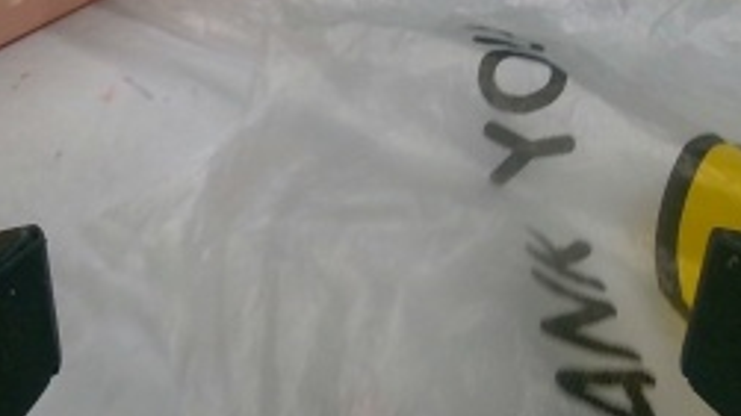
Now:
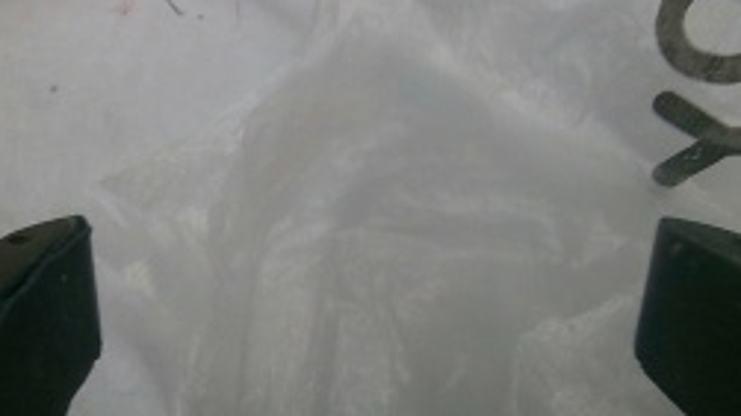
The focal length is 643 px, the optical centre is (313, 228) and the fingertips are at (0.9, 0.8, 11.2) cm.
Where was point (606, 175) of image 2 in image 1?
[462, 180]
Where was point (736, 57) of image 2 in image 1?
[528, 96]
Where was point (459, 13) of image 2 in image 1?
[352, 82]
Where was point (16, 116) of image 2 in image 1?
[31, 175]
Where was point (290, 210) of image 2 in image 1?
[242, 218]
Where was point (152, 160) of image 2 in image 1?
[139, 196]
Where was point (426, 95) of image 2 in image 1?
[333, 138]
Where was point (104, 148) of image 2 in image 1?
[102, 192]
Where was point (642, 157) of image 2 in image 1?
[482, 166]
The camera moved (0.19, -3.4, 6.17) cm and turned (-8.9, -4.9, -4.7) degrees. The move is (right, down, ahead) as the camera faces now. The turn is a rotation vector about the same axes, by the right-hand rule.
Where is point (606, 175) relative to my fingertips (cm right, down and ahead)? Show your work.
In image 1: (462, 180)
Lens distortion: small
Corrected for the turn = (462, 180) rotated by (8.9, 4.9, 4.7) degrees = (533, 91)
Parallax in y = 91 - 175 = -84 px
Pixels from centre = 91 - 228 = -137 px
Depth = (focal length * move down - pixels from centre * move ahead) / parallax = (643 * (-3.4) - (-137) * 6.17) / (-84) = (-2186.2 - (-845.29)) / (-84) = -1340.91 / (-84) = 16.0 cm
Right of the camera = (x - centre x) * depth / focal length = (606 - 313) * 16.0 / 643 = 7.3 cm
Down from the camera = (y - centre y) * depth / focal length = (175 - 228) * 16.0 / 643 = -1.3 cm
From the fingertips = (right, down, depth) - fingertips = (7.3, -1.3, 16.0) - (0.9, 0.8, 11.2) = (6.4, -2.1, 4.8) cm
Is that point where the fingertips would close? no
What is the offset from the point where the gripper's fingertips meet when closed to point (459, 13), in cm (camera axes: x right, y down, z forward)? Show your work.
In image 1: (352, 82)
Lens distortion: small
Corrected for the turn = (352, 82) rotated by (8.9, 4.9, 4.7) degrees = (428, -23)
Parallax in y = -23 - 13 = -36 px
Pixels from centre = -23 - 228 = -251 px
Depth = (focal length * move down - pixels from centre * move ahead) / parallax = (643 * (-3.4) - (-251) * 6.17) / (-36) = (-2186.2 - (-1548.67)) / (-36) = -637.53 / (-36) = 17.7 cm
Right of the camera = (x - centre x) * depth / focal length = (459 - 313) * 17.7 / 643 = 4.0 cm
Down from the camera = (y - centre y) * depth / focal length = (13 - 228) * 17.7 / 643 = -5.9 cm
From the fingertips = (right, down, depth) - fingertips = (4.0, -5.9, 17.7) - (0.9, 0.8, 11.2) = (3.1, -6.7, 6.5) cm
Is that point where the fingertips would close? no
